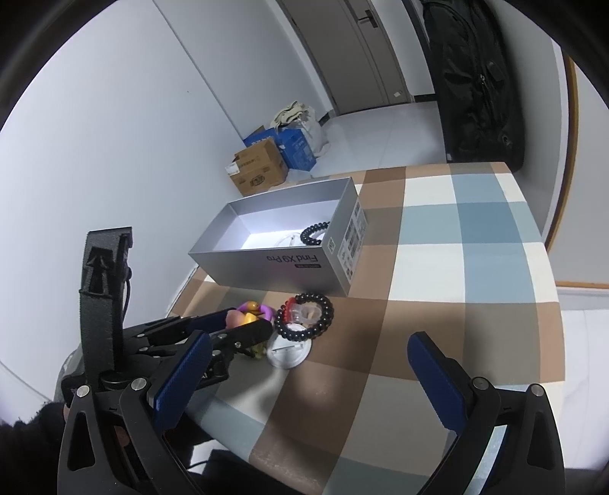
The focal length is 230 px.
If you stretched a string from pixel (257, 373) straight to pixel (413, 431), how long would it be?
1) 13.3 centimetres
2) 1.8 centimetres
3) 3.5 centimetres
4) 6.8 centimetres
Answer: 1
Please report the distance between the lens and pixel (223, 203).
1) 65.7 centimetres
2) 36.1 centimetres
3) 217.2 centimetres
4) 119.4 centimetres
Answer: 4
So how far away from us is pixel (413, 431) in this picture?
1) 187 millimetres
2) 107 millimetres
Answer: 2
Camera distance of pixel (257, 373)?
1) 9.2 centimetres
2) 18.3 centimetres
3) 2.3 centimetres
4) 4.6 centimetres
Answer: 2
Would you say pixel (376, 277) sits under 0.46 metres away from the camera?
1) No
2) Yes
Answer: 2
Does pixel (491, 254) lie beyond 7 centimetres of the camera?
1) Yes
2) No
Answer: 1
